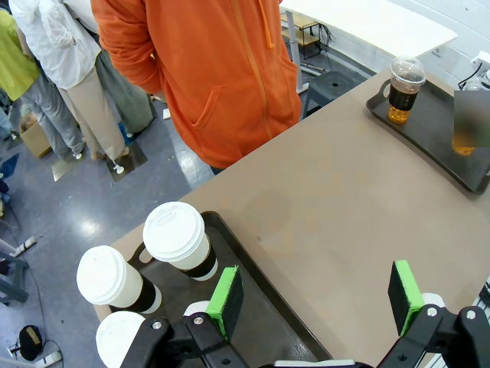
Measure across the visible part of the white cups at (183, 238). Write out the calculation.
Real span ≈ 8.3 cm
Opposite edges: (170, 264), (198, 212)
Apparent span = √((198 − 170)² + (264 − 212)²) = 59 px
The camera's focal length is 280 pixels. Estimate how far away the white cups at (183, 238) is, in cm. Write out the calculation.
Distance = focal length × real span ÷ apparent span = 280 × 8.3 ÷ 59 = 39.4 cm
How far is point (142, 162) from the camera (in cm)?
190.8
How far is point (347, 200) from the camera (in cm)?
54.9
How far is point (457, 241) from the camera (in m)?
0.45
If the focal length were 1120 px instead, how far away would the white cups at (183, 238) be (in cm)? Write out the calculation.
Distance = focal length × real span ÷ apparent span = 1120 × 8.3 ÷ 59 = 157.6 cm
